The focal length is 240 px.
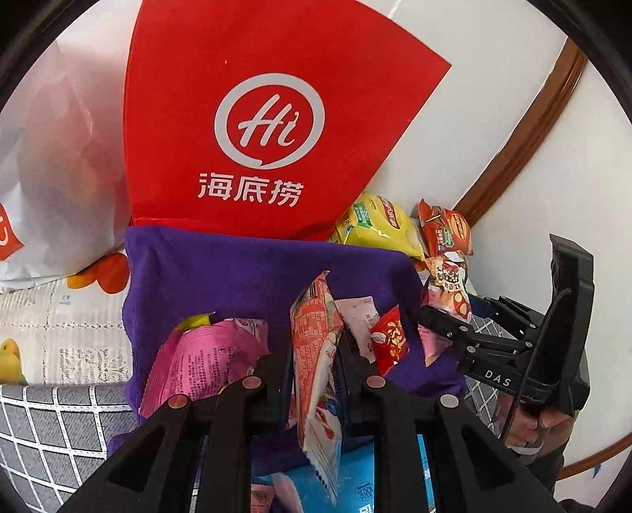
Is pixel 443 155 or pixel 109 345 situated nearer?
pixel 109 345

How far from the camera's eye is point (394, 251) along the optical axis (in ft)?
1.082

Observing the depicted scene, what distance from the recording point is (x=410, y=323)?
297 mm

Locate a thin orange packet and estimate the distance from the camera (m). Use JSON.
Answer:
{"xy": [316, 355], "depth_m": 0.097}

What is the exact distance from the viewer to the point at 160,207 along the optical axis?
18.4cm

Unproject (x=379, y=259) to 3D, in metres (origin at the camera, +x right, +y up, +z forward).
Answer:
(0.091, 0.019, 0.317)

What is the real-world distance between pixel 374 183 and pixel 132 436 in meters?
0.454

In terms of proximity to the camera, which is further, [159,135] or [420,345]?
[420,345]

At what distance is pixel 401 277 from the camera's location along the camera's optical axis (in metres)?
0.324

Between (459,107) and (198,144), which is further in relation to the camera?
(459,107)

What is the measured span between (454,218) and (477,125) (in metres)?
0.229

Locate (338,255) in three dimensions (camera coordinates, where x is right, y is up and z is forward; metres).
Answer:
(0.033, 0.023, 0.288)

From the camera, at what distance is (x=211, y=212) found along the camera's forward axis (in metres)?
0.210

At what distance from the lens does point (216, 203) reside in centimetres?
20.4

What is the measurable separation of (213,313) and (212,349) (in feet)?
0.264

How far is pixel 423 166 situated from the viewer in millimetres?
406

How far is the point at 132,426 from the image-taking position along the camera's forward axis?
0.123 metres

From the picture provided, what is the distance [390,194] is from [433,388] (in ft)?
1.176
